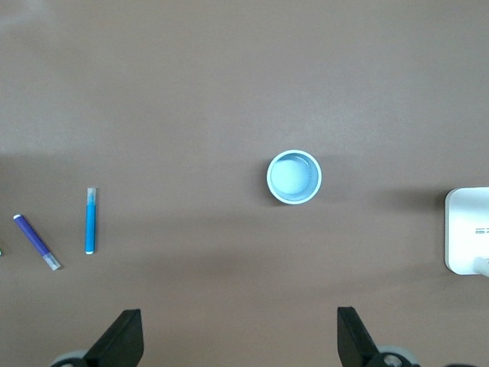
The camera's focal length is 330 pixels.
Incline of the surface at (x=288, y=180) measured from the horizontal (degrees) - 1 deg
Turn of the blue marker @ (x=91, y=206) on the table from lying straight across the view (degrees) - 88 deg
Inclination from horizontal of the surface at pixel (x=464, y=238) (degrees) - 0 deg
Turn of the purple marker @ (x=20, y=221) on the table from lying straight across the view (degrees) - 55 deg
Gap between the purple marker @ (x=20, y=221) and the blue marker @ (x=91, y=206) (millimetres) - 63mm
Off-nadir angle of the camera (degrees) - 5 deg
